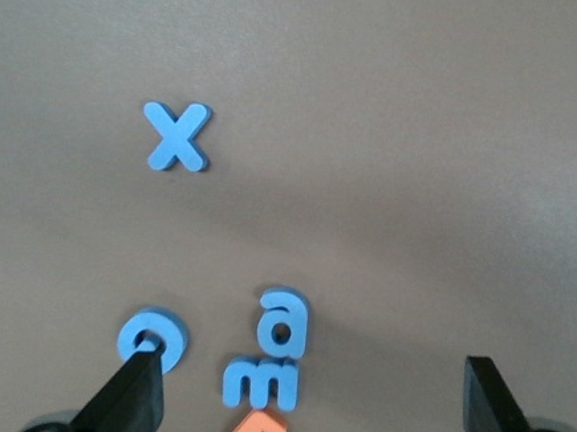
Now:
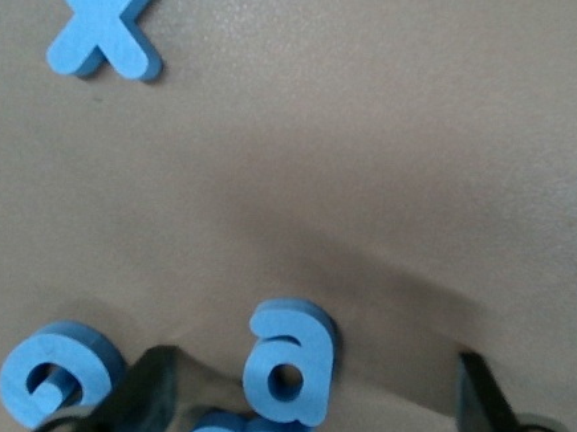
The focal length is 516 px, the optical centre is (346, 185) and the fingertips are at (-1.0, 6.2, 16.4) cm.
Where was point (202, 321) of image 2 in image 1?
[233, 301]
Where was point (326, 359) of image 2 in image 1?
[303, 319]
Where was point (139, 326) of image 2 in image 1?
[197, 306]
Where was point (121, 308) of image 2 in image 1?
[186, 296]
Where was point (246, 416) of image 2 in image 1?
[259, 354]
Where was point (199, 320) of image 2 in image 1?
[232, 301]
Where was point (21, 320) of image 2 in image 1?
[129, 306]
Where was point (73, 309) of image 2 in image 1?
[158, 298]
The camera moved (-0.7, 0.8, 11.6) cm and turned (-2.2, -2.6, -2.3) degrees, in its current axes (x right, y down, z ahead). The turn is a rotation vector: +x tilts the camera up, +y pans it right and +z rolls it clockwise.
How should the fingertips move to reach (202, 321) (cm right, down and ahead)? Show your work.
Match in image 1: (233, 301)
Lens distortion: small
Without the rotation = (233, 301) rotated by (2.2, 2.6, 2.3) degrees = (254, 275)
Shift in x = 254 - 202 = 52 px
Pixels from centre = 254 - 346 = -92 px
Depth = (focal length * move right - pixels from centre * move ahead) / shift = (516 * (-0.7) - (-92) * 11.6) / 52 = (-361.2 - (-1067.2)) / 52 = 706 / 52 = 13.6 cm
Right of the camera = (x - centre x) * depth / focal length = (202 - 346) * 13.6 / 516 = -3.8 cm
Down from the camera = (y - centre y) * depth / focal length = (321 - 185) * 13.6 / 516 = 3.6 cm
From the fingertips = (right, down, depth) - fingertips = (-3.8, 3.6, 13.6) - (-1.0, 6.2, 16.4) = (-2.8, -2.6, -2.8) cm
Would closing now pinch that exact spot? no
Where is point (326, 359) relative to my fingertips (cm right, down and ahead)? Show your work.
Match in image 1: (303, 319)
Lens distortion: small
Without the rotation = (303, 319) rotated by (2.2, 2.6, 2.3) degrees = (322, 296)
Shift in y = 296 - 359 = -63 px
Pixels from centre = 296 - 185 = 111 px
Depth = (focal length * move down - pixels from centre * move ahead) / shift = (516 * 0.8 - 111 * 11.6) / (-63) = (412.8 - 1287.6) / (-63) = -874.8 / (-63) = 13.9 cm
Right of the camera = (x - centre x) * depth / focal length = (326 - 346) * 13.9 / 516 = -0.5 cm
Down from the camera = (y - centre y) * depth / focal length = (359 - 185) * 13.9 / 516 = 4.7 cm
From the fingertips = (right, down, depth) - fingertips = (-0.5, 4.7, 13.9) - (-1.0, 6.2, 16.4) = (0.5, -1.5, -2.5) cm
Would closing now pinch that exact spot? maybe
